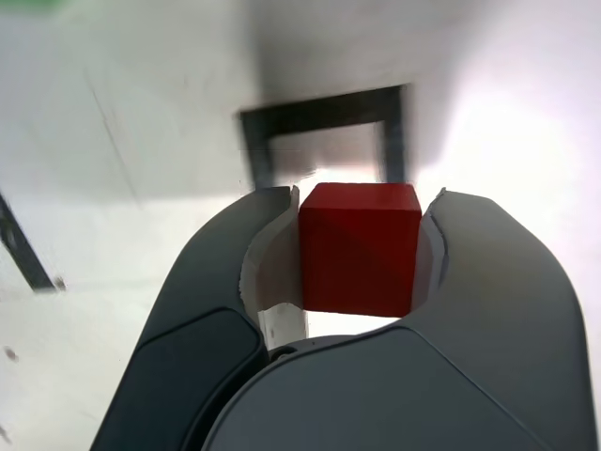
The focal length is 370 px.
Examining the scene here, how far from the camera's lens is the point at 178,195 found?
9.38 inches

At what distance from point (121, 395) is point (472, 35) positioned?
0.214 metres

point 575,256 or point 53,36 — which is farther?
point 575,256

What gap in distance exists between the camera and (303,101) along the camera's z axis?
8.14 inches

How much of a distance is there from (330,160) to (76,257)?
0.198 m

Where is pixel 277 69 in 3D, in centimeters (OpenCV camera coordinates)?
(-1.1, -8.5, 20.0)

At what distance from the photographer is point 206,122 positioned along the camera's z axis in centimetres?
21.6

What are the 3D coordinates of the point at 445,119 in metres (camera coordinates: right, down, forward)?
(0.083, -0.060, 0.206)

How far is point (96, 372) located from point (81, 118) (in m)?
0.225

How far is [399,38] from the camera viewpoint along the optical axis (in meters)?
0.189

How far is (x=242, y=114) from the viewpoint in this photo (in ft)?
0.695

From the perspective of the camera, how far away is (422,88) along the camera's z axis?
0.653ft

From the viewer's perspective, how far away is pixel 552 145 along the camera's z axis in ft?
0.683

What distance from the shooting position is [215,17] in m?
0.190

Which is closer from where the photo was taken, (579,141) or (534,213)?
(579,141)

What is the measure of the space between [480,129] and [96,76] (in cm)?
22.1

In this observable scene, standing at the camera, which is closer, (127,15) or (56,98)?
(127,15)

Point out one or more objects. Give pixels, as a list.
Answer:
- red cube (360, 246)
